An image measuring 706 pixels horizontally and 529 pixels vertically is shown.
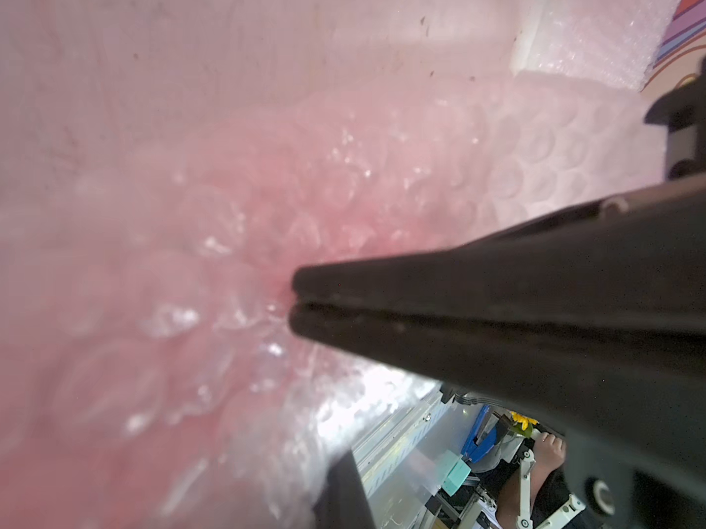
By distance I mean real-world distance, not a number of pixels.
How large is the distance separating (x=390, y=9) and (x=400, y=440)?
0.328 metres

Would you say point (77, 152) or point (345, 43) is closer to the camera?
point (77, 152)

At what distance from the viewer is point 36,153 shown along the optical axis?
5.6 cm

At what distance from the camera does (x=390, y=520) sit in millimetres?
484

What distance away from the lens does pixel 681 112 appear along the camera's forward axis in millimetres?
88

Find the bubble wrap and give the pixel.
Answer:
[159,313]

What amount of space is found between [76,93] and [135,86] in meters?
0.010

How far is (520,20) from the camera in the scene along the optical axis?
0.171 meters

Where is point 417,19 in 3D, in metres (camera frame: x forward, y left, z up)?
(0.117, -0.021, 0.078)

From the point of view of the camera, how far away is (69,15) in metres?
0.053

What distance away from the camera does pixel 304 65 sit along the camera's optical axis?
3.57 inches

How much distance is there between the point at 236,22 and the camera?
0.074 meters

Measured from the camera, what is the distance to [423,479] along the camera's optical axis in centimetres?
55.2

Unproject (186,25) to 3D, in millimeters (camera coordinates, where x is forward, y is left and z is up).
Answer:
(67, 35, 46)

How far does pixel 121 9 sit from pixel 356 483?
0.335ft

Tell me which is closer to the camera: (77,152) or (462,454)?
(77,152)

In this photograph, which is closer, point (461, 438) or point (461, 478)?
point (461, 438)
